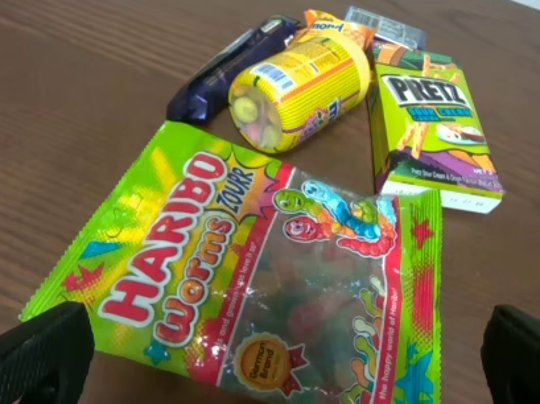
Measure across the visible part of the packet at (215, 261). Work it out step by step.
Real size: about 18.4 cm
Edges: (85, 226), (438, 321)
Apparent size = sqrt((438 - 85)^2 + (321 - 226)^2) = 366 px
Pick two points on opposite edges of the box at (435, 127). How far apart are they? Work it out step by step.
Real size: about 7.7 cm
Edges: (371, 133), (480, 124)
Apparent size = sqrt((480 - 371)^2 + (133 - 124)^2) = 109 px
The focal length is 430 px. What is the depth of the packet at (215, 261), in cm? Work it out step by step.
Distance from the camera = focal length * real size / apparent size = 430 * 18.4 / 366 = 21.6 cm
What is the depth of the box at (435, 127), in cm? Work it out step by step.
Distance from the camera = focal length * real size / apparent size = 430 * 7.7 / 109 = 30.4 cm
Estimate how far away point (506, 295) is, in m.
0.256
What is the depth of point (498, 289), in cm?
25.7
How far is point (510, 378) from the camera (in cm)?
8.5
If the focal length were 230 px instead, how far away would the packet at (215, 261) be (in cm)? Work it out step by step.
Distance from the camera = focal length * real size / apparent size = 230 * 18.4 / 366 = 11.6 cm
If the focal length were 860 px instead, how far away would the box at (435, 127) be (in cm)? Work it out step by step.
Distance from the camera = focal length * real size / apparent size = 860 * 7.7 / 109 = 60.8 cm
